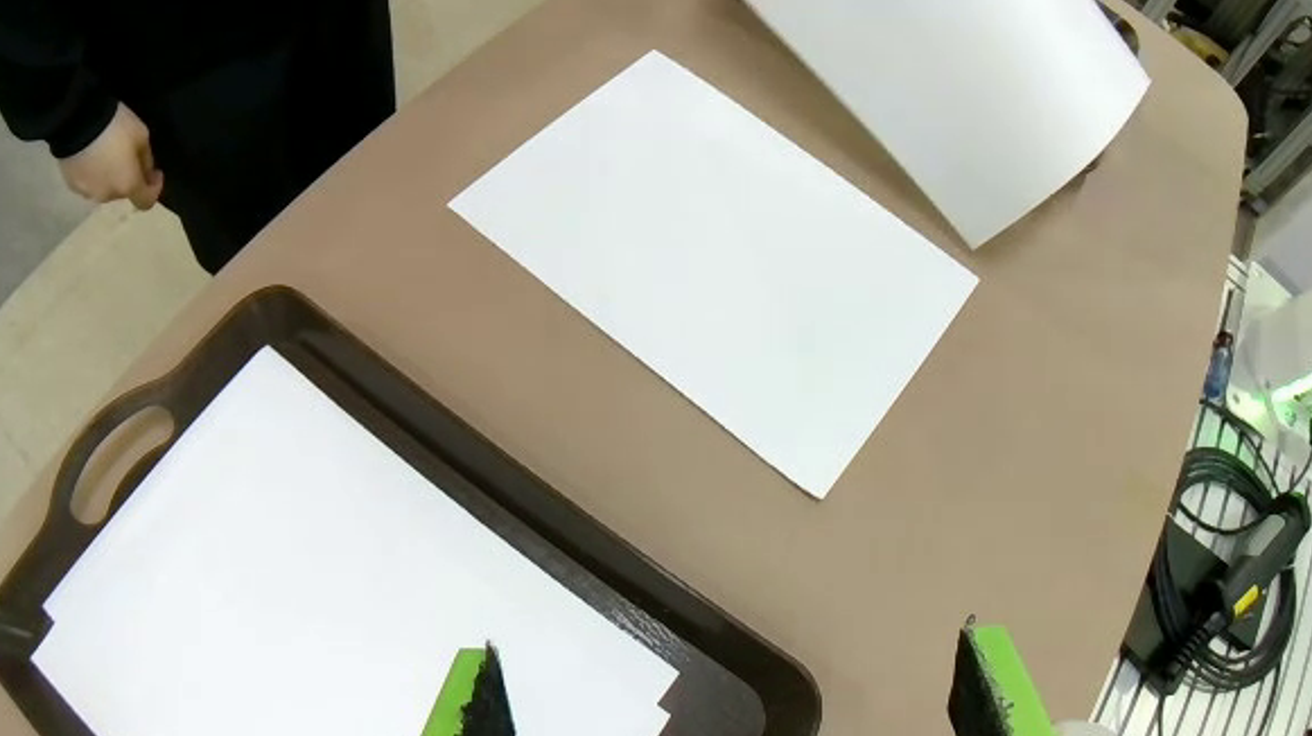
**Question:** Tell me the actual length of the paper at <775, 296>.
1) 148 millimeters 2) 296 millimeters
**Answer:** 2

